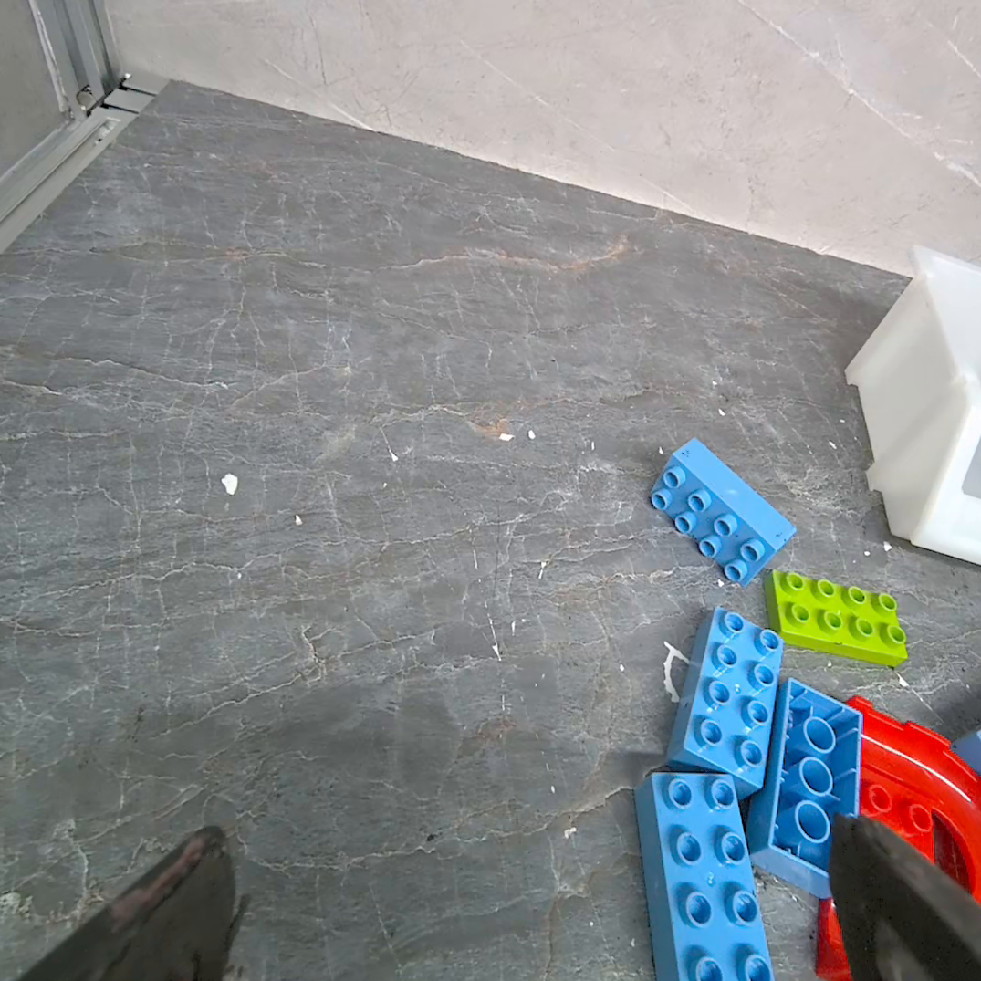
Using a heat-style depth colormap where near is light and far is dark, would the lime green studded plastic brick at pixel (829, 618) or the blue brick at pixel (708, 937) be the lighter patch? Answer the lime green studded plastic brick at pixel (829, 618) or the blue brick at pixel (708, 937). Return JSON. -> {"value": "the blue brick"}
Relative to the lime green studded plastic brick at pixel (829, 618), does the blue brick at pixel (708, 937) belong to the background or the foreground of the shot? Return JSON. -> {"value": "the foreground"}
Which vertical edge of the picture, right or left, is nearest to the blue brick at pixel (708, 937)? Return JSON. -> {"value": "right"}
